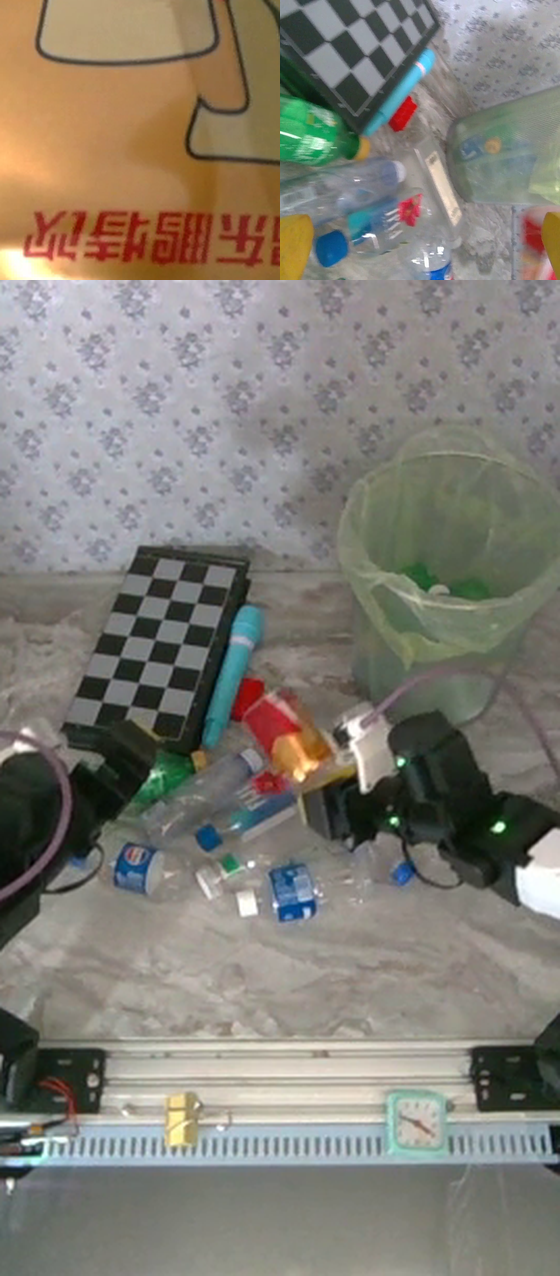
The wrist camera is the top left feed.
The red-yellow bottle at <134, 88> — depth?
A: 3.2 cm
B: 6.3 cm
B
What is the depth value of point <44, 245>?
A: 6.1 cm
B: 12.7 cm
A
need distance the red-yellow bottle at <134, 88> to point <93, 64>
0.5 cm.
Guess how far point <131, 81> is from the lens.
A: 14.2 cm
B: 9.5 cm
C: 4.2 cm
D: 6.3 cm
D
Tell me the distance between the camera and point <93, 64>.
A: 12.0 cm
B: 6.3 cm
B
Estimate depth: point <29, 208>.
A: 30.6 cm
B: 17.9 cm
C: 6.2 cm
D: 10.5 cm
C
Looking at this photo, what's the depth of point <225, 131>?
A: 0.7 cm
B: 3.1 cm
C: 6.5 cm
D: 1.5 cm
C
